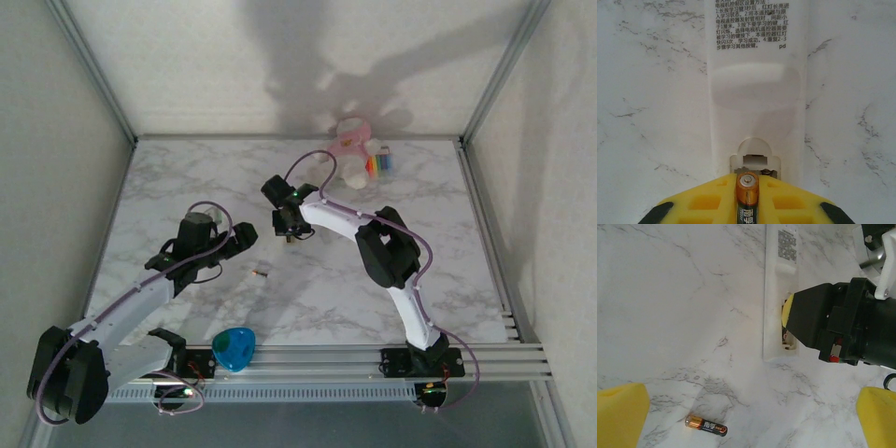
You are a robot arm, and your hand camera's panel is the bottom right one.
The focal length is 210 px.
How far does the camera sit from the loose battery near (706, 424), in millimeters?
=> The depth is 193 mm.
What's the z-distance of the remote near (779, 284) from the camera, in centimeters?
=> About 24.4 cm from the camera.
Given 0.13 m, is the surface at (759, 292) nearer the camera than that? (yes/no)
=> no
